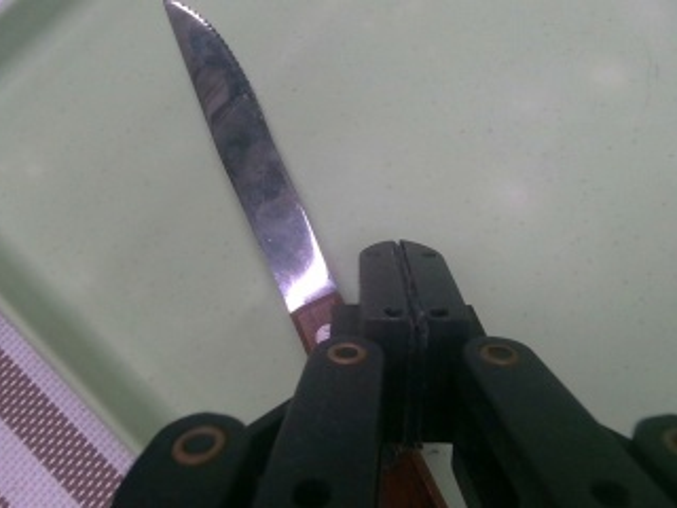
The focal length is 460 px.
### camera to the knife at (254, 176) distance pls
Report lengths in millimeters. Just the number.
125

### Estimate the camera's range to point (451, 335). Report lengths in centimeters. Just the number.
7.5

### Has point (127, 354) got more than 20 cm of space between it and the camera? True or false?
False

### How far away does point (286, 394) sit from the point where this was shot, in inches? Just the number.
4.3

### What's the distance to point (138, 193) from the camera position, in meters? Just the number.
0.126

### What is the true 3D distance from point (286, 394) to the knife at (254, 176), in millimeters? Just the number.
58

